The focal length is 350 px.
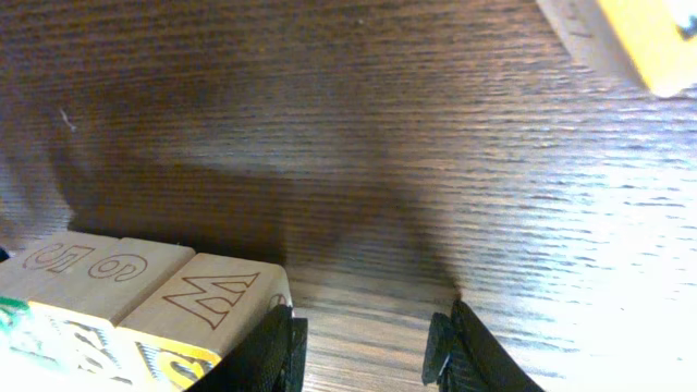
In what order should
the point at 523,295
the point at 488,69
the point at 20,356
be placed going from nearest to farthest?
the point at 488,69, the point at 523,295, the point at 20,356

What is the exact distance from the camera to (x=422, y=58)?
0.237 ft

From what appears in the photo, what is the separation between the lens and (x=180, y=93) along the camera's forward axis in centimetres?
9.0

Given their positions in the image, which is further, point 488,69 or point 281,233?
point 281,233

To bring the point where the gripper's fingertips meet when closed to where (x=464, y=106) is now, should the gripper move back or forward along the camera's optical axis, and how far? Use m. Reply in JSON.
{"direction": "back", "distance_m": 0.020}

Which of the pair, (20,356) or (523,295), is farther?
(20,356)

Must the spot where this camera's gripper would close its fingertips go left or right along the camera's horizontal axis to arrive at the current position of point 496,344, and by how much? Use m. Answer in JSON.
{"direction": "right", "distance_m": 0.031}

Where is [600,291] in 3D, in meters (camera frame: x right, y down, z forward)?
(0.062, 0.023, 0.085)

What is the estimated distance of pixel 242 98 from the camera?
0.086 metres

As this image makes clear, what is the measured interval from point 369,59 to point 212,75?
0.039 meters

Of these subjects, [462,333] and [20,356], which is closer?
[462,333]

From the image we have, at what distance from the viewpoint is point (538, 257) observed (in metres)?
0.085

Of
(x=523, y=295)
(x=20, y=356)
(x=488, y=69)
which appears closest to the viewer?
(x=488, y=69)

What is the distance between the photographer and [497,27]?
0.066m

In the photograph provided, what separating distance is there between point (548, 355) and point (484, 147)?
6.4cm

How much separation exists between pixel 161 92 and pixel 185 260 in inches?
1.91

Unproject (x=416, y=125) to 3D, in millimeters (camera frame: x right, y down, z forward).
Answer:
(16, -15, 79)

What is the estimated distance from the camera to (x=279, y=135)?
89mm

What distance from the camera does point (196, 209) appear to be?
0.107m

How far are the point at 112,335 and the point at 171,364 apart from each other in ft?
0.056

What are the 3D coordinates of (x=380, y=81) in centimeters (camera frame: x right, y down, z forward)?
(0.8, -2.5, 7.6)

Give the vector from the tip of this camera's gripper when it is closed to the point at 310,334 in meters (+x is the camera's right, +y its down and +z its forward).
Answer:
(-0.011, 0.013, 0.025)

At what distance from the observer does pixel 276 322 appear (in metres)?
0.077

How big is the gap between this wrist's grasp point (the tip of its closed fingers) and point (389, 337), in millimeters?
23

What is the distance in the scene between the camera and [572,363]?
0.097 meters

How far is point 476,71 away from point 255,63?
0.160 feet

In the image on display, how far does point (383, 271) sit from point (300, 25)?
0.066 meters
